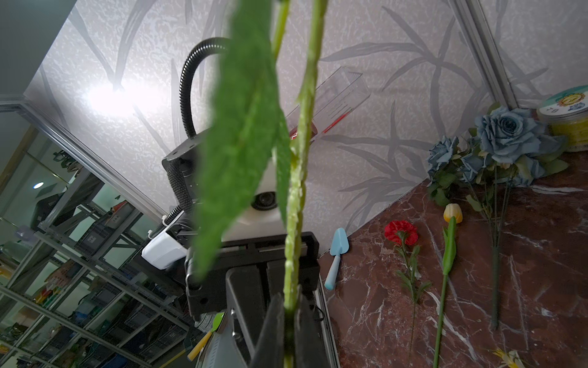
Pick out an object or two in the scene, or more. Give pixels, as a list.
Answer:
- jar [569,118]

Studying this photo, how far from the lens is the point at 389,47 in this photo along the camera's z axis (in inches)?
22.08

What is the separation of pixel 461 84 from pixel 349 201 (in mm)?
448

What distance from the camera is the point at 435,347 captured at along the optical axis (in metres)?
0.353

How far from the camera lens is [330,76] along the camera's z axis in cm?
58.3

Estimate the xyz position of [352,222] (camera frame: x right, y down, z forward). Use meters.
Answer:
(0.238, 0.126, 0.755)

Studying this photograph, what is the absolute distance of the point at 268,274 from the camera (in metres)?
0.139

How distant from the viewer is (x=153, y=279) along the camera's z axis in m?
0.387

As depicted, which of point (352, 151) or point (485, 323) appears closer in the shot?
point (485, 323)

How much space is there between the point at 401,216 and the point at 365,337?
31.2cm

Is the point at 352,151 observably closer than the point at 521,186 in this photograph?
No

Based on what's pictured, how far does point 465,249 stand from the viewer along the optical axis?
422 millimetres

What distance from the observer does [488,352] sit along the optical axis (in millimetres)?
309

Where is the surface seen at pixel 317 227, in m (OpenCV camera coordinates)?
(0.110, 0.144, 0.762)

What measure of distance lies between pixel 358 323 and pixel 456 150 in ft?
1.462

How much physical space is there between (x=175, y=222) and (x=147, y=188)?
535 mm

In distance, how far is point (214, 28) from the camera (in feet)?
1.749

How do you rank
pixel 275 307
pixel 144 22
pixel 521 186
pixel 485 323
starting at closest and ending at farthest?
pixel 275 307 < pixel 485 323 < pixel 521 186 < pixel 144 22
